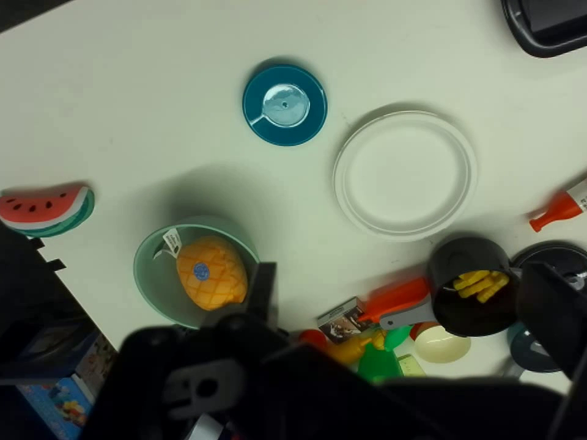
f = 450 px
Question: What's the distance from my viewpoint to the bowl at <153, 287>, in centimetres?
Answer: 59.1 centimetres

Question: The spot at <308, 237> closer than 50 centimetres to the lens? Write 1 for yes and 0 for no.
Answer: 0

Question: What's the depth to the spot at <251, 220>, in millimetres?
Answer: 617 millimetres

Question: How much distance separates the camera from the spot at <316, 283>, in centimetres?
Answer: 66.3 centimetres

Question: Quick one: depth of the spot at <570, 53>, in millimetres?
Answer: 472 millimetres

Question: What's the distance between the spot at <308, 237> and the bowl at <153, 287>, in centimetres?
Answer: 21.4 centimetres

